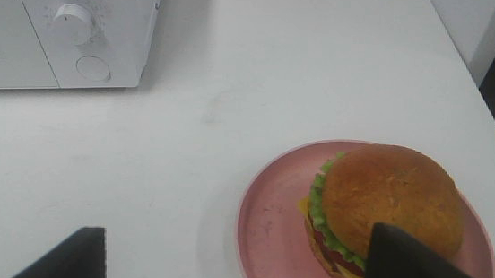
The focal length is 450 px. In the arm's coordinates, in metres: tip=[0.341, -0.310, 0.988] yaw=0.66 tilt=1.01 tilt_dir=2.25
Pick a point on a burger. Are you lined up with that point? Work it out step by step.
Burger: pixel (389, 200)
Where the gripper would land if lowered vertically: below the image
Offset right in the image ≈ 0.107 m
Offset up in the image ≈ 0.107 m
Image right, in the arm's axes = (cos(yaw), sin(yaw)) = (cos(0.66), sin(0.66)) = (0.790, 0.613)
Image up, in the arm's axes = (-sin(yaw), cos(yaw)) = (-0.613, 0.790)
Move = offset right × image right + offset up × image up = 0.107 × (0.790, 0.613) + 0.107 × (-0.613, 0.790) = (0.019, 0.150) m
Target = tip + move = (0.341, -0.310) + (0.019, 0.150) = (0.360, -0.160) m
Length of the move = √(0.019² + 0.150²) = 0.151 m
Lined up (within 0.02 m)? 0.151 ≥ 0.02, so no
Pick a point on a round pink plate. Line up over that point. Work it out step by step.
Round pink plate: pixel (277, 240)
Where the gripper would land if lowered vertically: below the image
Offset right in the image ≈ 0.037 m
Offset up in the image ≈ 0.124 m
Image right, in the arm's axes = (cos(yaw), sin(yaw)) = (cos(0.66), sin(0.66)) = (0.790, 0.613)
Image up, in the arm's axes = (-sin(yaw), cos(yaw)) = (-0.613, 0.790)
Move = offset right × image right + offset up × image up = 0.037 × (0.790, 0.613) + 0.124 × (-0.613, 0.790) = (-0.047, 0.121) m
Target = tip + move = (0.341, -0.310) + (-0.047, 0.121) = (0.294, -0.189) m
Length of the move = √((-0.047)² + 0.121²) = 0.130 m
Lined up before the move (within 0.02 m)? 0.130 ≥ 0.02, so no
